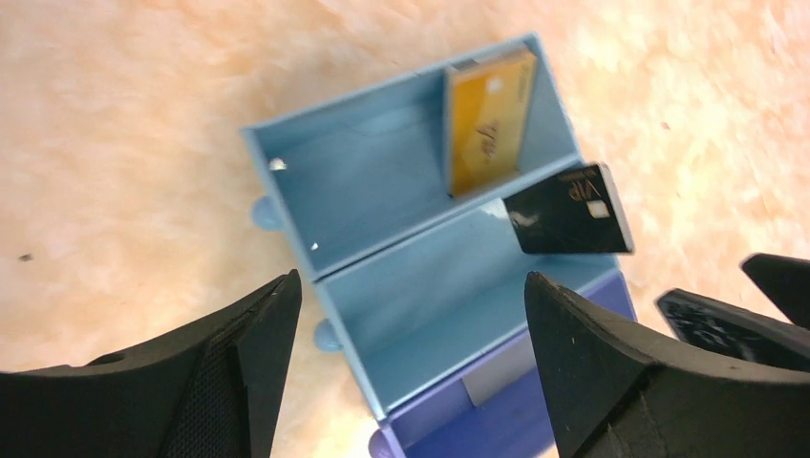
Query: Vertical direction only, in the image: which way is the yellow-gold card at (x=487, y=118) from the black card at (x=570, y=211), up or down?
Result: Up
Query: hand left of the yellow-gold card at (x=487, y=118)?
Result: Yes
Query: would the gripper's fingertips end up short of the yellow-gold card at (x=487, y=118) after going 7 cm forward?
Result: Yes
